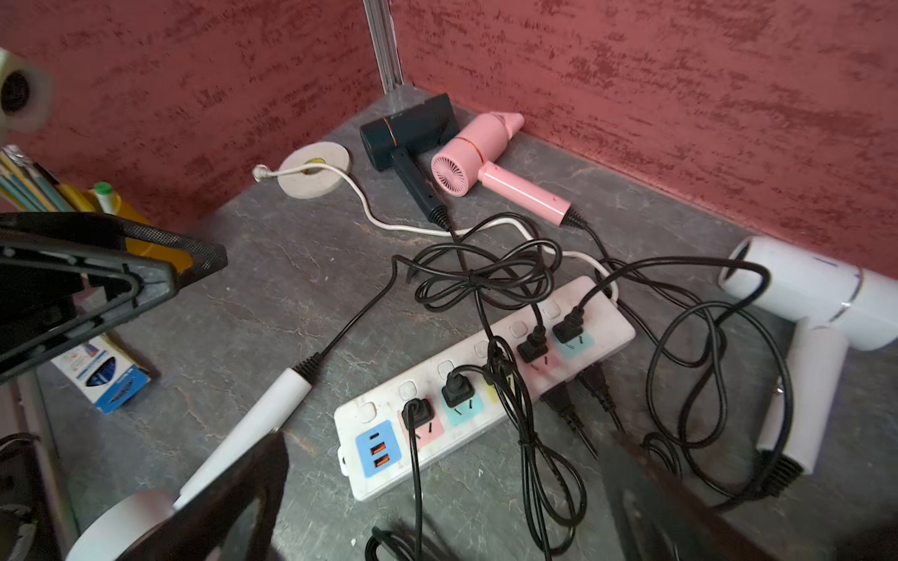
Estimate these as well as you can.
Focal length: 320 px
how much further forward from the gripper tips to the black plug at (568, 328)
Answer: About 7.6 inches.
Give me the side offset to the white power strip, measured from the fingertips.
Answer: 2.6 inches to the left.
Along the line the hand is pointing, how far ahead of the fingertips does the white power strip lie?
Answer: About 4.8 inches.
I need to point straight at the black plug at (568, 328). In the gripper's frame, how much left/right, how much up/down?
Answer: 4.8 inches to the right and 3.7 inches down.
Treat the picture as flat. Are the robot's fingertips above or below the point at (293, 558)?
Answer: Above.
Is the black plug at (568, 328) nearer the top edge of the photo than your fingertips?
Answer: Yes.
